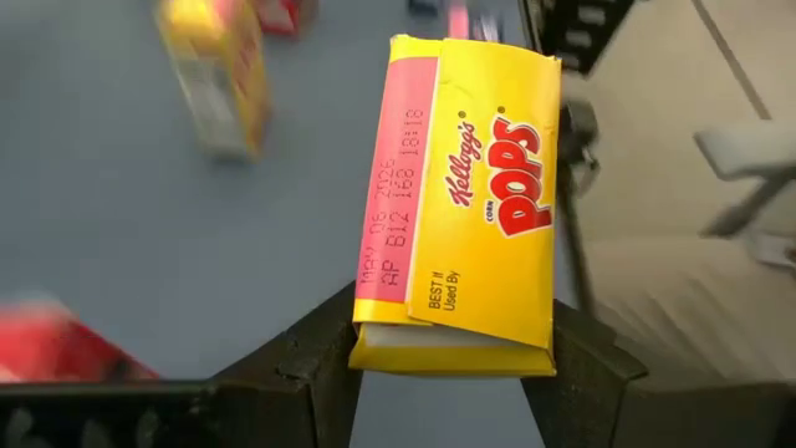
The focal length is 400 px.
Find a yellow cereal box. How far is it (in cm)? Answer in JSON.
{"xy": [454, 304], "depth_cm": 7.0}
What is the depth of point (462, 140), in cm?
7.8
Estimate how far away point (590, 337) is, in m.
0.072
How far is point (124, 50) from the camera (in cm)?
41.4
